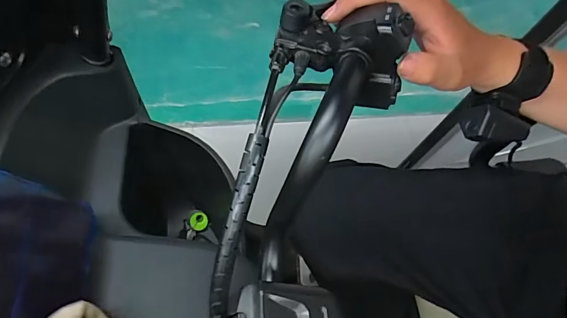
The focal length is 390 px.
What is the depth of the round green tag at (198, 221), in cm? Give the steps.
Opposite edges: (198, 211), (198, 231)
Real size ≈ 3.4 cm
Apparent size = 231 - 211 = 20 px
Distance = focal length · real size / apparent size = 390 · 3.4 / 20 = 66.3 cm
